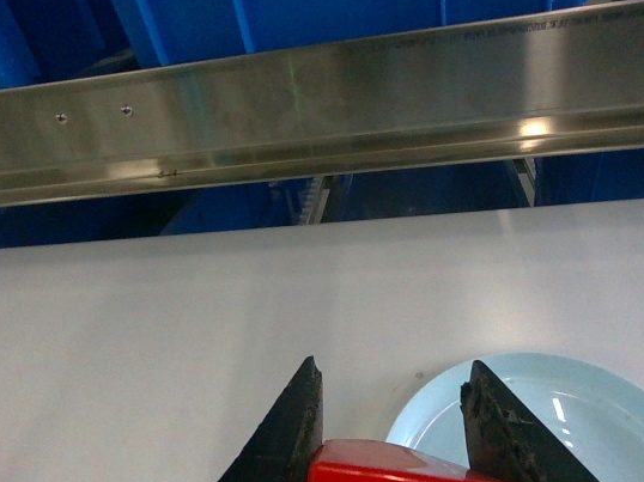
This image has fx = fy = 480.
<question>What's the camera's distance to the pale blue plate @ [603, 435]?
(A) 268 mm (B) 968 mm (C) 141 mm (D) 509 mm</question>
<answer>(A) 268 mm</answer>
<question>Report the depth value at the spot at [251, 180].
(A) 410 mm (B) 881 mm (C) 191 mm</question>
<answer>(A) 410 mm</answer>
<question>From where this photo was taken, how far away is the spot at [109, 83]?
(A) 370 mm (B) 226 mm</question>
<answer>(A) 370 mm</answer>
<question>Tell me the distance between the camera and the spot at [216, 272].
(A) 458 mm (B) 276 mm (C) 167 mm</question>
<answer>(A) 458 mm</answer>
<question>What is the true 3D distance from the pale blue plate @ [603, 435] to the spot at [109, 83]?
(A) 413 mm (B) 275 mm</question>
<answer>(A) 413 mm</answer>
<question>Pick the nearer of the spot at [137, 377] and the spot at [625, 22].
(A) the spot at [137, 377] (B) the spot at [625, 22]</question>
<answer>(B) the spot at [625, 22]</answer>
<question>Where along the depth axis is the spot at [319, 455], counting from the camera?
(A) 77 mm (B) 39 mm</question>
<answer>(A) 77 mm</answer>
